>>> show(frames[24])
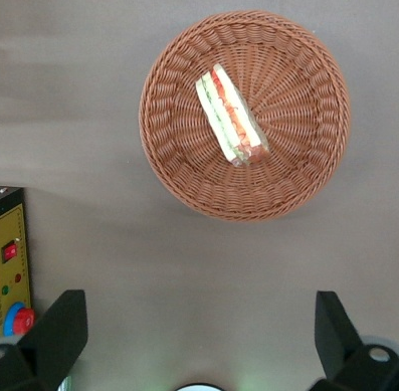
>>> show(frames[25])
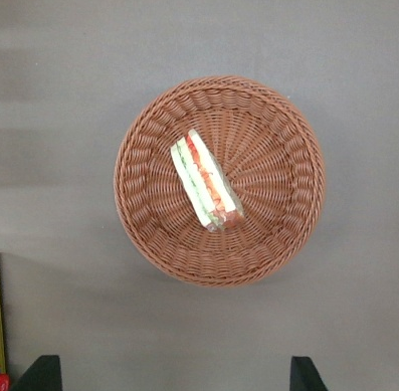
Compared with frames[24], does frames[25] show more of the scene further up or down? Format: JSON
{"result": "up"}
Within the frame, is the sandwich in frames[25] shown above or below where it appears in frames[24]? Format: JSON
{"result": "below"}
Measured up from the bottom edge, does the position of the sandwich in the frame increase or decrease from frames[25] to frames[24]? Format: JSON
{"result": "increase"}
